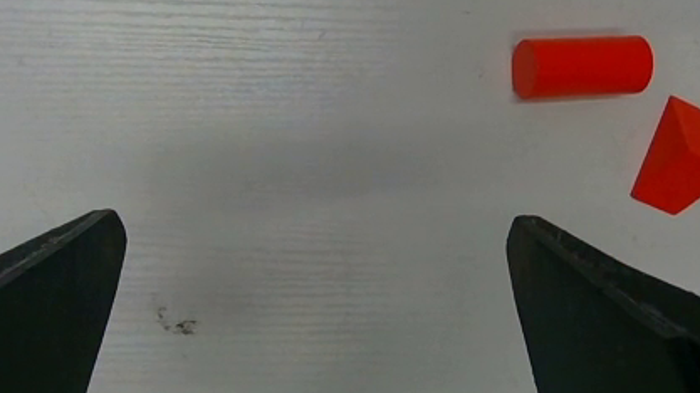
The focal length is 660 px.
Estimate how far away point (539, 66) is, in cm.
25.1
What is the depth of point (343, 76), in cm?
26.2
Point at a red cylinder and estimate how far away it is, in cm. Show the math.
Location: (574, 66)
Edges: (512, 70), (651, 64)
Size in pixels = sqrt((651 - 512)^2 + (70 - 64)^2) = 139 px
Physical size: about 5.4 cm
Distance = focal length * physical size / size in pixels = 660 * 5.4 / 139 = 25.6 cm
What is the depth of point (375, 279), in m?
0.270
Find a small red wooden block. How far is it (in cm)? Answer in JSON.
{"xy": [687, 160], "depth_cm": 26.5}
